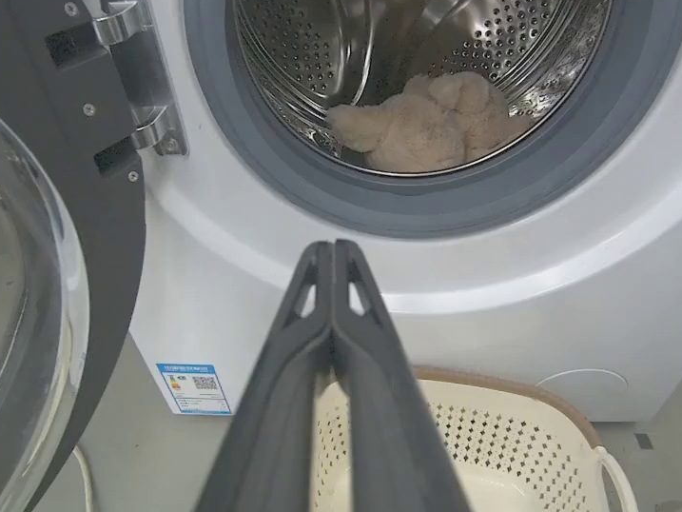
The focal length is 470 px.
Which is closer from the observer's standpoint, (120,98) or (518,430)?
(120,98)

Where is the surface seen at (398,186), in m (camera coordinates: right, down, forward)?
(0.056, -0.070, 0.463)

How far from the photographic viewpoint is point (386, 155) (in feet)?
1.837

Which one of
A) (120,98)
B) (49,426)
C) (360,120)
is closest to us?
(49,426)

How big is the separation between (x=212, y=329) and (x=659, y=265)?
432mm

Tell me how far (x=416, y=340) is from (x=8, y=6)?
16.48 inches

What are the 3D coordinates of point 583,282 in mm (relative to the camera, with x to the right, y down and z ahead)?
(218, 24, 415)

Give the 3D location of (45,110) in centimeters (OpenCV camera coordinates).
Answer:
(-16.9, -8.2, 25.7)

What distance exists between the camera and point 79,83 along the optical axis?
0.891 feet

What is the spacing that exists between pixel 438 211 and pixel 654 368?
0.310 m

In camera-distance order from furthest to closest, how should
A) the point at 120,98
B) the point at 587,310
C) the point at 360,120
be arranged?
1. the point at 360,120
2. the point at 587,310
3. the point at 120,98

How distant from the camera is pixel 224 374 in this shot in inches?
21.77

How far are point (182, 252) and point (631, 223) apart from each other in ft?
1.299

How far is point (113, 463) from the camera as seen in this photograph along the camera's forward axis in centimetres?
61.3

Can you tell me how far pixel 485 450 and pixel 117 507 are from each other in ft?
1.461

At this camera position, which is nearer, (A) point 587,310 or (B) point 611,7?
(B) point 611,7

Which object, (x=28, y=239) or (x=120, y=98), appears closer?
(x=28, y=239)

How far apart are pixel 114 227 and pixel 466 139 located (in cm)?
42.8

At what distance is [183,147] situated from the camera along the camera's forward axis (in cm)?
37.2

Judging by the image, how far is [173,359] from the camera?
0.538 m

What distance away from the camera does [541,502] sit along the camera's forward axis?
519 millimetres

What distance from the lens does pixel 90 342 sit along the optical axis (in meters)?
0.331

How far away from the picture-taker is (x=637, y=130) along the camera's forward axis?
1.118 feet
